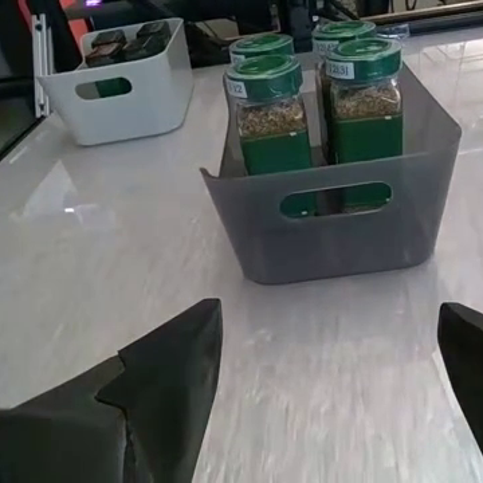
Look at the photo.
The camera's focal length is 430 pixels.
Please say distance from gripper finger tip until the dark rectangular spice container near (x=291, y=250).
14.1 cm

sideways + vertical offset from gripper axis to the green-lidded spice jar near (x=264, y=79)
left: 2.5 cm and up: 5.7 cm

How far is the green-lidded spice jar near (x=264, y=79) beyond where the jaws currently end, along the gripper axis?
16.8 cm

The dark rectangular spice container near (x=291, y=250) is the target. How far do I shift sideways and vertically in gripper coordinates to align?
left: 0.9 cm and down: 3.5 cm

